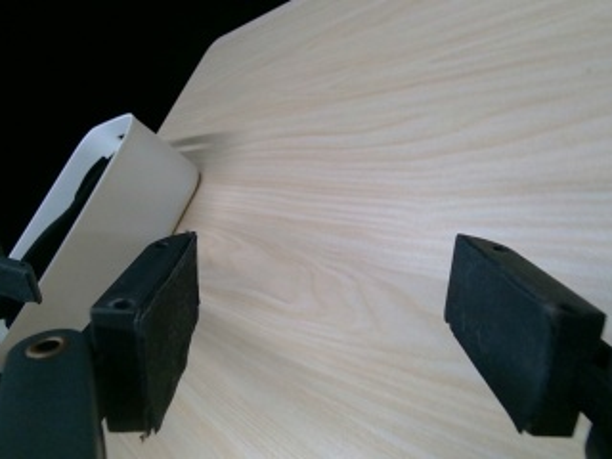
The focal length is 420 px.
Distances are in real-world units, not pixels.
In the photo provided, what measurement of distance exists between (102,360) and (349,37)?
0.392 metres

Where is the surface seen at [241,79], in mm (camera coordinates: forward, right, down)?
(526, -82, -192)

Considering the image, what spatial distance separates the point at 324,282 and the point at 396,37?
21.3 cm

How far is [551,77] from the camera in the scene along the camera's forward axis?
8.89 inches

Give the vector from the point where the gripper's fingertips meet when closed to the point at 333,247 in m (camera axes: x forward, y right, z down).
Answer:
(0.159, 0.015, 0.005)

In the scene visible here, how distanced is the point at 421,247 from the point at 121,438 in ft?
0.923

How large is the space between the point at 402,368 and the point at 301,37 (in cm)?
39.2

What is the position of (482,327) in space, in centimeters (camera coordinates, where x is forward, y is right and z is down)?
(8.7, 3.6, 2.0)

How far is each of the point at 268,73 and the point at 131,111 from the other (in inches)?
31.97

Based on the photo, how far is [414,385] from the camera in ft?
0.639

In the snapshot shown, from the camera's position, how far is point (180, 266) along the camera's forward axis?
0.084m

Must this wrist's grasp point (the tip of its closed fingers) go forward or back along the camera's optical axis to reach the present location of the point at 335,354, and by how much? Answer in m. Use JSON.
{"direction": "forward", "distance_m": 0.118}

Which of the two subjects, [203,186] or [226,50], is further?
[226,50]

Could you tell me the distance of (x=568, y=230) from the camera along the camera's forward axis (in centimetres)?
18.4

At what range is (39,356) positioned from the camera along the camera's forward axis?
0.198ft

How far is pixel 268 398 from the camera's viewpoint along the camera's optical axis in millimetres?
247

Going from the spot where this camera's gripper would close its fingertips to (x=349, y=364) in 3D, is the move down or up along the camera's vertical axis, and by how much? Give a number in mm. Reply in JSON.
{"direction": "down", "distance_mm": 65}

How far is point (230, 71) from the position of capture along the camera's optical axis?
569mm

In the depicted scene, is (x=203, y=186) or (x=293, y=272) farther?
(x=203, y=186)

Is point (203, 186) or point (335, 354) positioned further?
point (203, 186)

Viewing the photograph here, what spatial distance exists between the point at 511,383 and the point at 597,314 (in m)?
0.020

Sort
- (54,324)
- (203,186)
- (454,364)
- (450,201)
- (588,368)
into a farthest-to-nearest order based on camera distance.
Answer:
(203,186) → (54,324) → (450,201) → (454,364) → (588,368)

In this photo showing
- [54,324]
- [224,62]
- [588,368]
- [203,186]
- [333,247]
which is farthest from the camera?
[224,62]

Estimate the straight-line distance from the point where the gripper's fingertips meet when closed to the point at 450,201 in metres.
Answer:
0.142

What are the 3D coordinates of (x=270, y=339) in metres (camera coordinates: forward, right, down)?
(0.270, -0.023, 0.072)

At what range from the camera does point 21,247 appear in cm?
49.2

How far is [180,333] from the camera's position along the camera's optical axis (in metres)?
0.084
